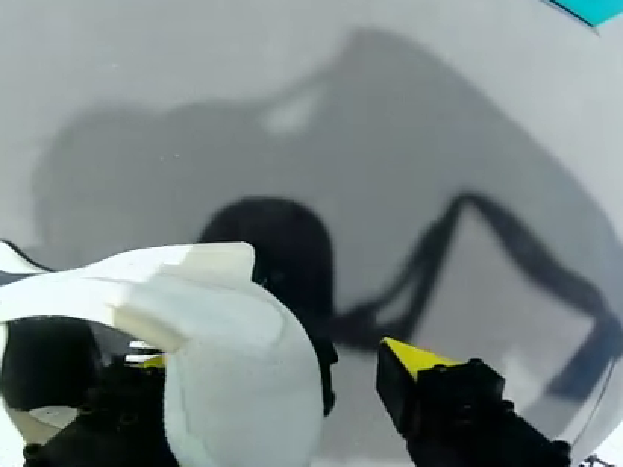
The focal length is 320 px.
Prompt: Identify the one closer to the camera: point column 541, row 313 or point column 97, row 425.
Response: Of point column 541, row 313 and point column 97, row 425, nearest the camera position is point column 97, row 425.

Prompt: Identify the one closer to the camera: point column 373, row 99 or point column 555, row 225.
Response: Of point column 373, row 99 and point column 555, row 225, nearest the camera position is point column 373, row 99.

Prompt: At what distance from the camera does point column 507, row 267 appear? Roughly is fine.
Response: Relative to the camera, point column 507, row 267 sits at a depth of 19 centimetres.

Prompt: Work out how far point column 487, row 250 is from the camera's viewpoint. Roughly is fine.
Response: The distance between the lens and point column 487, row 250 is 19 centimetres.

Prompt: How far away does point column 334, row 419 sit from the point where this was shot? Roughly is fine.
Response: The distance from the camera to point column 334, row 419 is 17 centimetres.

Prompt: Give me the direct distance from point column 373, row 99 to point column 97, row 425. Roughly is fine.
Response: Point column 373, row 99 and point column 97, row 425 are 19 centimetres apart.

